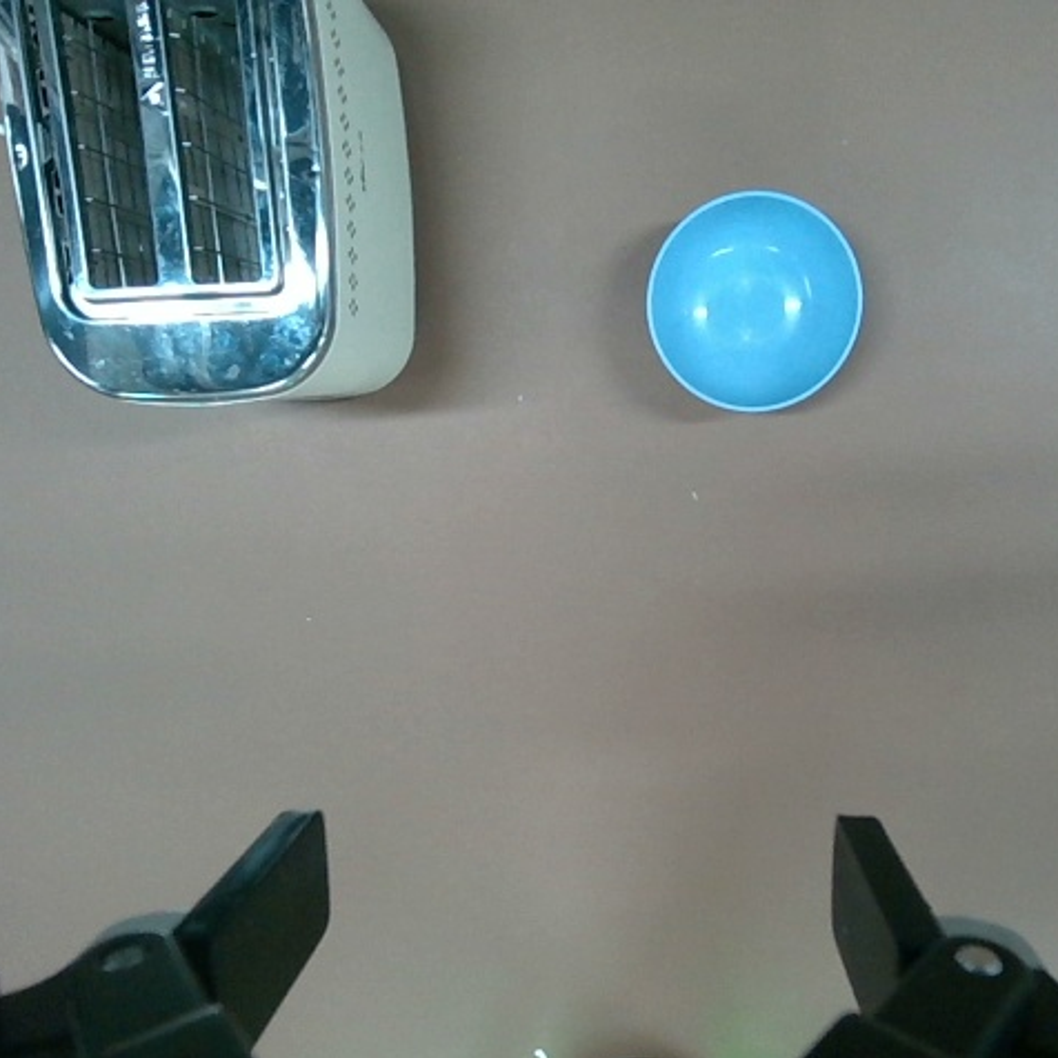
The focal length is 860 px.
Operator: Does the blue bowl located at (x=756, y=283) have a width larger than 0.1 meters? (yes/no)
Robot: Yes.
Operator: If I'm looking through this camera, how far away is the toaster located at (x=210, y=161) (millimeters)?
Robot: Approximately 435 millimeters.
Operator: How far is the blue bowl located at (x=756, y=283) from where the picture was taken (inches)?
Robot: About 22 inches.
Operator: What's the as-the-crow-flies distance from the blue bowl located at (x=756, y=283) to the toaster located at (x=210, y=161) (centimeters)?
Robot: It's about 33 centimeters.
